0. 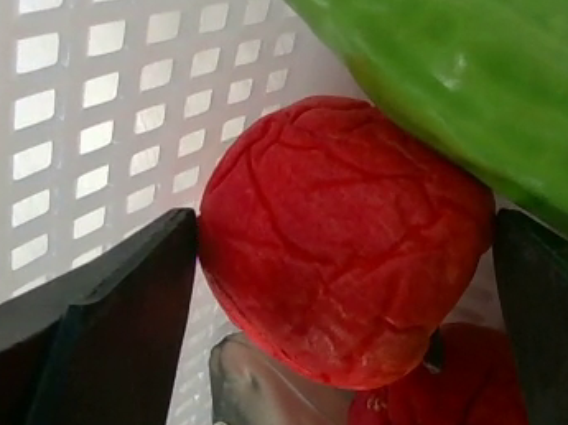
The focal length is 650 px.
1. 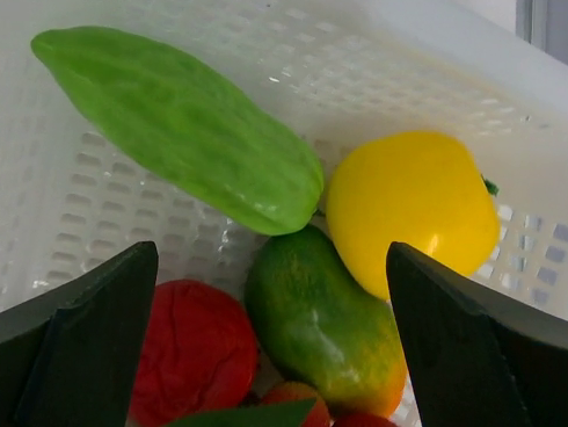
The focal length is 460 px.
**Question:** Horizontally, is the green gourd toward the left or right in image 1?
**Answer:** left

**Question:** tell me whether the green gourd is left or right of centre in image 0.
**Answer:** right

